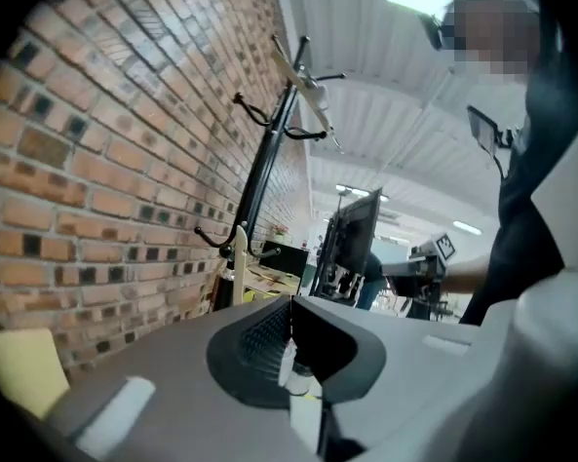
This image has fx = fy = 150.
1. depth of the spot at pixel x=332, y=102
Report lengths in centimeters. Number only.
149.1
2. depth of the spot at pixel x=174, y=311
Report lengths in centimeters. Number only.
46.8
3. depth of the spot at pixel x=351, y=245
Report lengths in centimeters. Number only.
123.7
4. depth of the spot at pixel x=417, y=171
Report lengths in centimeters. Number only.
211.6
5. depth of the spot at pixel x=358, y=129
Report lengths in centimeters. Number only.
180.6
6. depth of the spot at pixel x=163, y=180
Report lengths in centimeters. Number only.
32.9
